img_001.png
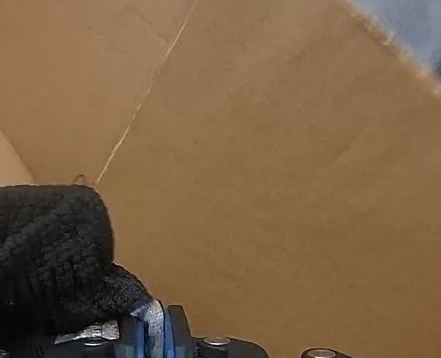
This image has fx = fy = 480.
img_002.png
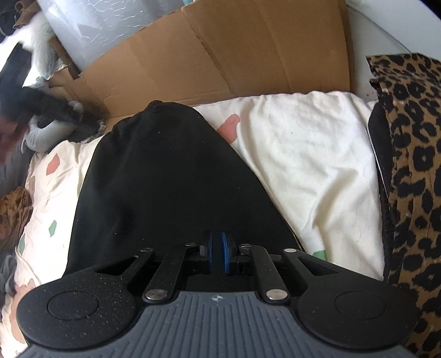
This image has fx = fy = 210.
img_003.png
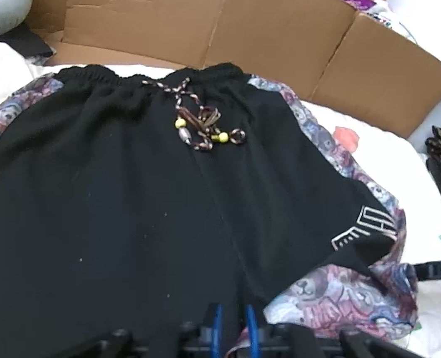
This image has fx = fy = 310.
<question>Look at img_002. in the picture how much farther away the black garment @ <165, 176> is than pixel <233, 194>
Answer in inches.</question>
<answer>2.2 in</answer>
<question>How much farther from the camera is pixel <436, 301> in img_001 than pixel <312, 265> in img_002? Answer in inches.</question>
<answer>4.1 in</answer>
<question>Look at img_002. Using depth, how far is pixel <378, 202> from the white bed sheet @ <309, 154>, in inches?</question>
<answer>3.8 in</answer>
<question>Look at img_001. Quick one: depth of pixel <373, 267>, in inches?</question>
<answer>7.8 in</answer>
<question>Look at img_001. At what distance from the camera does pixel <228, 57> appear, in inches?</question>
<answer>8.6 in</answer>
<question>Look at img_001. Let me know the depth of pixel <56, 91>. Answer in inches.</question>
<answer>12.2 in</answer>
